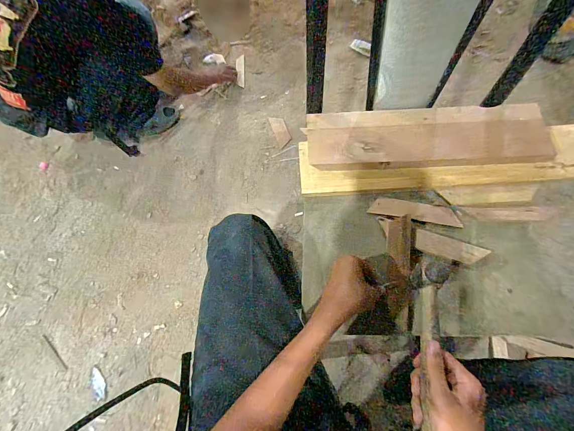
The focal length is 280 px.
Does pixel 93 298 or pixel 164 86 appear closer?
pixel 93 298

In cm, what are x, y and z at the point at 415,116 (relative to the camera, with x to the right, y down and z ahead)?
(23.8, -18.4, 52.1)

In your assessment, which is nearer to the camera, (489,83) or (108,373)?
(489,83)

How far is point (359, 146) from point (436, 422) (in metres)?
0.406

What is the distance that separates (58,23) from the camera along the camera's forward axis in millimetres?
749

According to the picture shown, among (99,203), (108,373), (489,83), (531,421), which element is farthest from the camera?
(99,203)

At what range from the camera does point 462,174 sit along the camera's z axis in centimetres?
50.1

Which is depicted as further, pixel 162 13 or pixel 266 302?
pixel 162 13

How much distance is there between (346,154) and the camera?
510 millimetres

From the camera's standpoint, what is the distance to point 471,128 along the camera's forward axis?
52.3cm

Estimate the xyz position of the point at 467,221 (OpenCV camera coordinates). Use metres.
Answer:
(0.317, 0.010, 0.497)

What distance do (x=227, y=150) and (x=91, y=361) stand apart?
0.799 metres

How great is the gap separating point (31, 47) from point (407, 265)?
99.6 centimetres

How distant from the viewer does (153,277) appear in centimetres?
91.9

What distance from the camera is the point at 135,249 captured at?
0.948 m

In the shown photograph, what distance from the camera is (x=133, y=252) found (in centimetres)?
94.5

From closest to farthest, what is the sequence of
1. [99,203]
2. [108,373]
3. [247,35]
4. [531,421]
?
[531,421] < [108,373] < [99,203] < [247,35]

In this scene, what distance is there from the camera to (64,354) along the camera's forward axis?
85.0 centimetres

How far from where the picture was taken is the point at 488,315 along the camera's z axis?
44.1 cm

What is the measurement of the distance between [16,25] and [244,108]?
66.9 centimetres

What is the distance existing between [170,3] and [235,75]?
0.566 meters

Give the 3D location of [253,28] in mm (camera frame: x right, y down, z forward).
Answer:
(-147, -828, 1253)

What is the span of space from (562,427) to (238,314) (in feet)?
1.414
